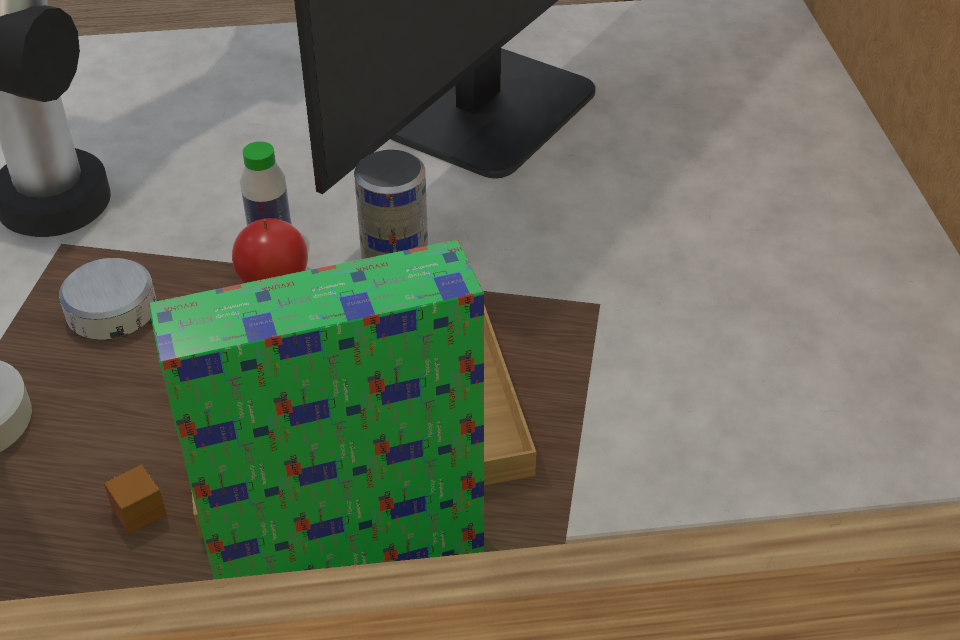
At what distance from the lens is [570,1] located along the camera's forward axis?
3219 mm

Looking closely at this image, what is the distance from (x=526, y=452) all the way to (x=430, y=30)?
46.4cm

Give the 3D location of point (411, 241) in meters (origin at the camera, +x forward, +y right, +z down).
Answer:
(1.191, -0.065, -0.074)

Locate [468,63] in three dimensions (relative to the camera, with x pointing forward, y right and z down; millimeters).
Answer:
(1349, -12, -274)

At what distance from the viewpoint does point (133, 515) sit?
1.003m

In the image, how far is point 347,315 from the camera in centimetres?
77.2

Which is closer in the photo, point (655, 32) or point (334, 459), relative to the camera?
point (334, 459)

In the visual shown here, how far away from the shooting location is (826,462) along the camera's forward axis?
106.7 cm

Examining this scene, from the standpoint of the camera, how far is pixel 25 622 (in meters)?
0.428

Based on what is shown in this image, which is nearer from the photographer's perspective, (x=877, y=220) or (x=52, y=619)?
(x=52, y=619)

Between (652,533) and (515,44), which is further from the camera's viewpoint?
(515,44)

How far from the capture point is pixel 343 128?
119.3 centimetres

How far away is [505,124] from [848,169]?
37.7 cm

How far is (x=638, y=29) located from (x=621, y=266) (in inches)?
17.92

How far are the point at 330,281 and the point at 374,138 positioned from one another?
1.569 feet

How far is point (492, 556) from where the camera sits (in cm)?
44.7

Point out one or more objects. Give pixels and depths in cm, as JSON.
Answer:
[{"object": "bottle", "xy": [263, 184], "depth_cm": 121.0}, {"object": "box", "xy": [332, 412], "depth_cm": 81.7}]

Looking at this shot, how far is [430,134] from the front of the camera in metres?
1.397
